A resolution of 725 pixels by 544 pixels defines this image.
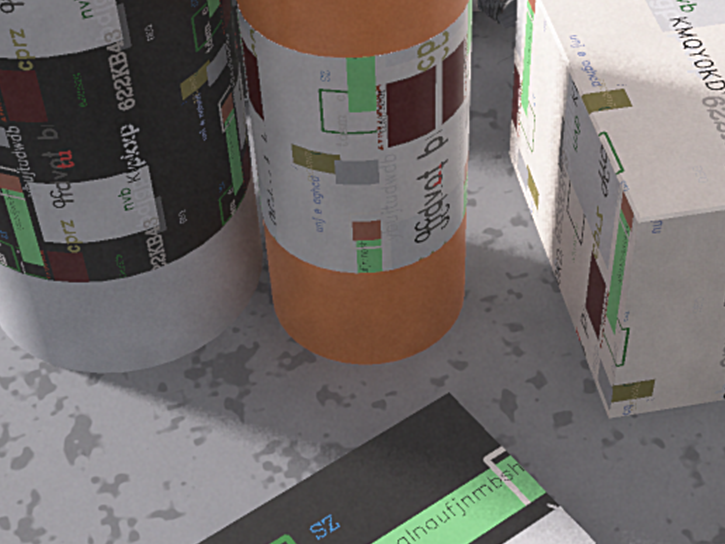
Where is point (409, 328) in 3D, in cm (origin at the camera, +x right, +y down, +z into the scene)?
(1.4, 1.6, 40.1)

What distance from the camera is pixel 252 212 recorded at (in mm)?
415

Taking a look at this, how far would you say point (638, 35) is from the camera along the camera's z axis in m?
0.38

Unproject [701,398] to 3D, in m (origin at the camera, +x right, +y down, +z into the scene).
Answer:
(0.096, 0.036, 0.392)

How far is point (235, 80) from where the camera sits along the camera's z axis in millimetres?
377

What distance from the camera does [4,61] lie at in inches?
12.76

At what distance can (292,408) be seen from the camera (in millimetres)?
398

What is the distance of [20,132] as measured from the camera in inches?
13.42

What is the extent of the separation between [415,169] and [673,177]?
0.07m

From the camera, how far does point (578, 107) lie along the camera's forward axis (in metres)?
0.37

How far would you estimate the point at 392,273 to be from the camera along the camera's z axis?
381mm

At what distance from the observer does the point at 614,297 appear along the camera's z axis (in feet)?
1.20

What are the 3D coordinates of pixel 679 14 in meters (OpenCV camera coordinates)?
(0.090, -0.073, 0.389)
